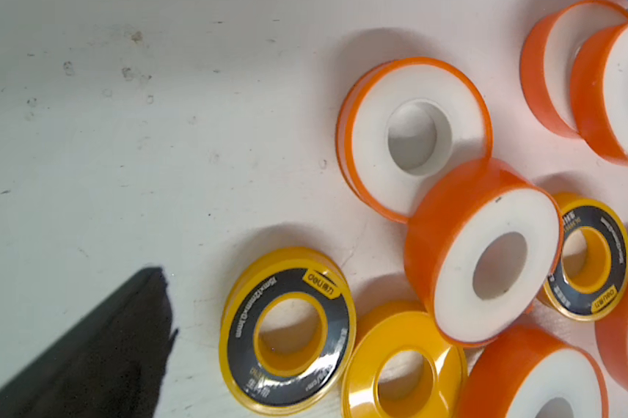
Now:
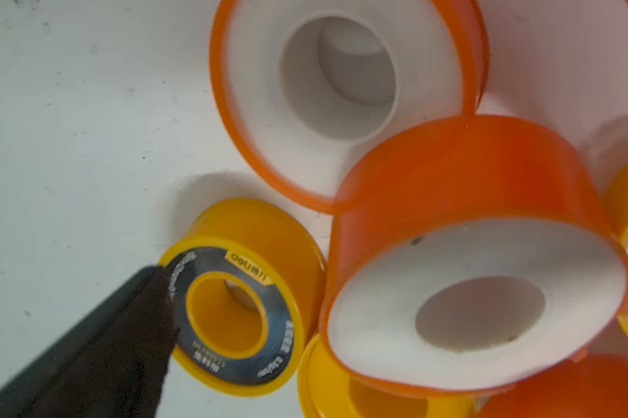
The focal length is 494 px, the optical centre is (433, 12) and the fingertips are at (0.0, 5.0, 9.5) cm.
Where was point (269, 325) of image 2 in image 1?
[327, 335]
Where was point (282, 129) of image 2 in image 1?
[382, 168]
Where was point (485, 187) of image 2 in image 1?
[515, 179]
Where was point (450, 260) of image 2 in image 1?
[503, 218]
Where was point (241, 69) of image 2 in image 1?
[362, 129]
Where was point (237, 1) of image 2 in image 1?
[371, 87]
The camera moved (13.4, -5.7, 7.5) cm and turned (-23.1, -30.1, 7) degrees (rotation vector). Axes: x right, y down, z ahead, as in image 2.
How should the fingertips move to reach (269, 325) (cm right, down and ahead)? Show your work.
In image 1: (327, 335)
Lens distortion: small
Corrected for the turn = (327, 335) rotated by (23.1, 30.1, -7) degrees = (617, 98)
Shift in x = 617 − 269 = 348 px
Pixels from centre = 617 − 433 = 184 px
Depth = (focal length × move right − pixels from centre × move ahead) / shift = (494 × 13.4 − 184 × 7.5) / 348 = (6619.6 − 1380) / 348 = 5239.6 / 348 = 15.1 cm
Right of the camera ≈ -5.0 cm
Down from the camera ≈ 9.0 cm
Offset = (right, down, depth) − fingertips = (-5.0, 9.0, 15.1) − (0.0, 5.0, 9.5) = (-5.0, 4.0, 5.6) cm
If I closed now, would that point be between the fingertips? no
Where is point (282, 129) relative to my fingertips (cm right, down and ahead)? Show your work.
In image 1: (382, 168)
Lens distortion: small
Corrected for the turn = (382, 168) rotated by (23.1, 30.1, -7) degrees = (663, -47)
Shift in x = 663 − 282 = 381 px
Pixels from centre = 663 − 433 = 230 px
Depth = (focal length × move right − pixels from centre × move ahead) / shift = (494 × 13.4 − 230 × 7.5) / 381 = (6619.6 − 1725) / 381 = 4894.6 / 381 = 12.8 cm
Right of the camera ≈ -3.9 cm
Down from the camera ≈ 2.9 cm
Offset = (right, down, depth) − fingertips = (-3.9, 2.9, 12.8) − (0.0, 5.0, 9.5) = (-3.9, -2.1, 3.3) cm
If I closed now, would that point be between the fingertips? no
